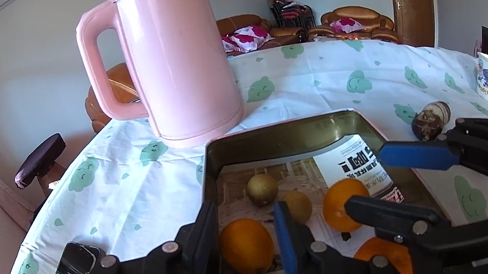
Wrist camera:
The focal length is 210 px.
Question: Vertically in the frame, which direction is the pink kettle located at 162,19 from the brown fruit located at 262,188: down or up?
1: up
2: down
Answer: 1

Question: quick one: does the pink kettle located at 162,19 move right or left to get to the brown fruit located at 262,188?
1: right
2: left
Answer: 1

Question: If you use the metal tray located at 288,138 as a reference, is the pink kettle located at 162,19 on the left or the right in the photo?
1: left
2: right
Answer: 1

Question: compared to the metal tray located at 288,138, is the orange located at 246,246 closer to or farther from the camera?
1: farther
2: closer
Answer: 2

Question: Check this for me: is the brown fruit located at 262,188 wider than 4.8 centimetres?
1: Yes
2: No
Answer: 2

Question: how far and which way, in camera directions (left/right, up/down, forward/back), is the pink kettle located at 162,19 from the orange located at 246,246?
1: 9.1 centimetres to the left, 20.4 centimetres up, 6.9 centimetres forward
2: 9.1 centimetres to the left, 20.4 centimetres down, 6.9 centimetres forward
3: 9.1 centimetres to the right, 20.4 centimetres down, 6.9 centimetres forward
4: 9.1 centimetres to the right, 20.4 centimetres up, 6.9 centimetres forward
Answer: 1

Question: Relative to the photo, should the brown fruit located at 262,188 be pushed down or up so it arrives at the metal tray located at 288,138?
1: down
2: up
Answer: 2

